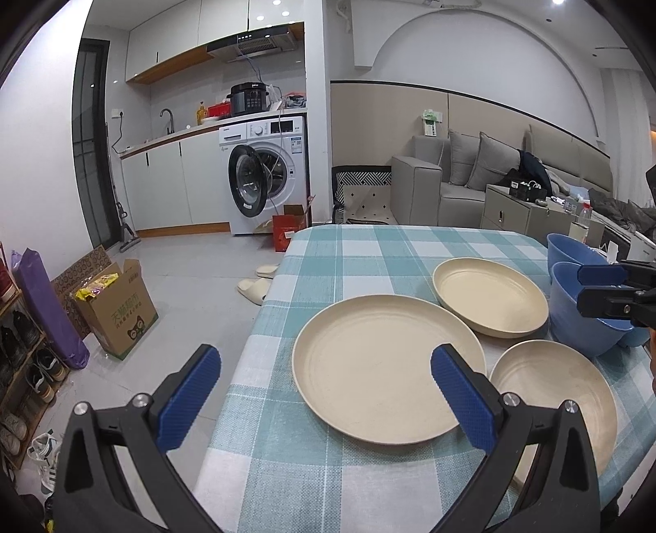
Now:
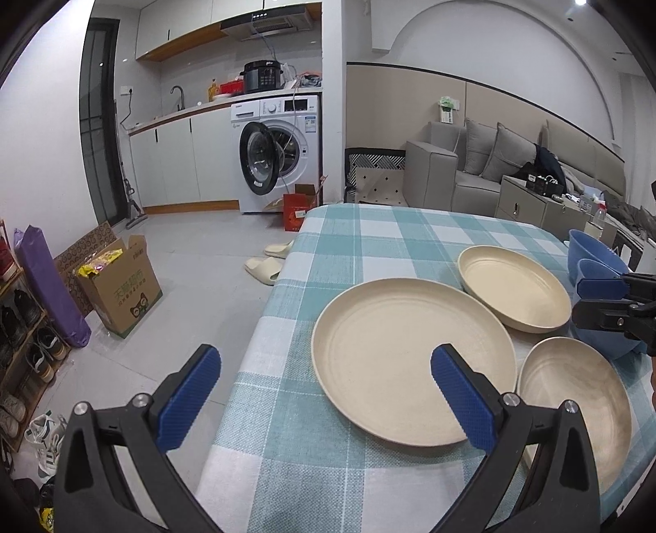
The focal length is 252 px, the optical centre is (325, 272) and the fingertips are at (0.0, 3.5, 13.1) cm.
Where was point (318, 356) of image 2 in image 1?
[298, 369]
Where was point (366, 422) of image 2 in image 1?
[343, 425]
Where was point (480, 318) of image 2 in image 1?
[452, 328]
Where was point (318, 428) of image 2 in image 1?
[300, 431]
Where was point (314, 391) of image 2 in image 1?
[296, 399]
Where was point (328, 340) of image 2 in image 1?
[308, 354]
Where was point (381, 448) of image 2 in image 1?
[357, 448]
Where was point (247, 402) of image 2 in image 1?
[237, 410]
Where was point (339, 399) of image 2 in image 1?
[318, 406]
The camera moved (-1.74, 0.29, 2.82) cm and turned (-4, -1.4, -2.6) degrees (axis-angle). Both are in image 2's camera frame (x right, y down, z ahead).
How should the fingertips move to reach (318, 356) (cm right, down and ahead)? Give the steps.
Same point in image 1: (298, 369)
Lens distortion: too large to triangulate
Depth by eye: about 20.7 cm
Right of the camera: about -0.6 cm
Down from the camera: about 7.2 cm
From the fingertips = (right, down, depth) - fingertips = (-0.6, 7.2, 20.7) - (0.0, 3.5, 13.1) = (-0.6, 3.7, 7.6) cm
Between the fingers? no
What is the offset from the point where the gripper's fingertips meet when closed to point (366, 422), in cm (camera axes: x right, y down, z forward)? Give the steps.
Same point in image 1: (343, 425)
Lens distortion: too large to triangulate
Depth by eye: about 16.7 cm
Right of the camera: about 3.1 cm
Down from the camera: about 11.5 cm
From the fingertips = (right, down, depth) - fingertips = (3.1, 11.5, 16.7) - (0.0, 3.5, 13.1) = (3.1, 8.0, 3.6) cm
Between the fingers? no
